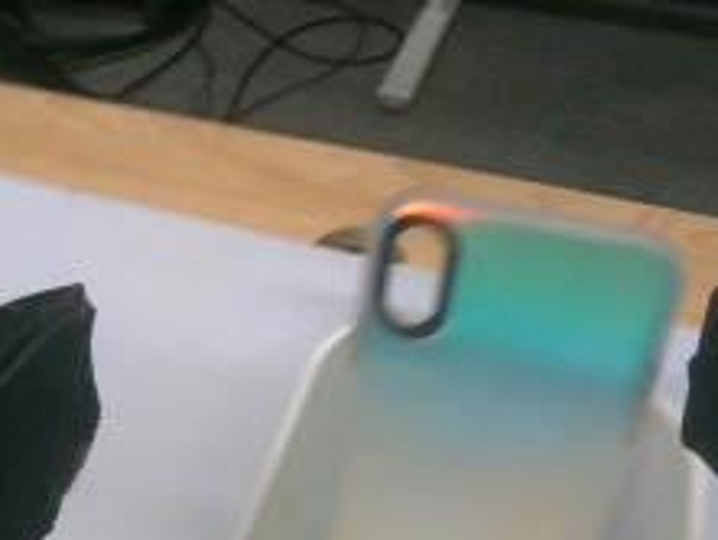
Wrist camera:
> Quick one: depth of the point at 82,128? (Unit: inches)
17.0 inches
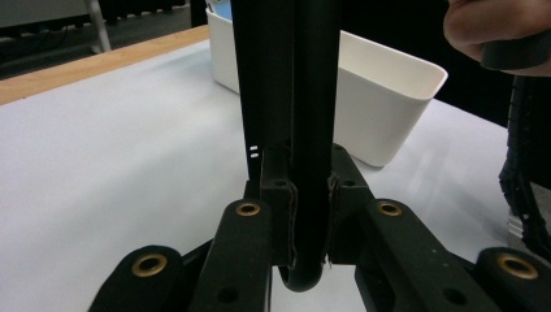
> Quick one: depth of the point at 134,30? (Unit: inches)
78.9 inches
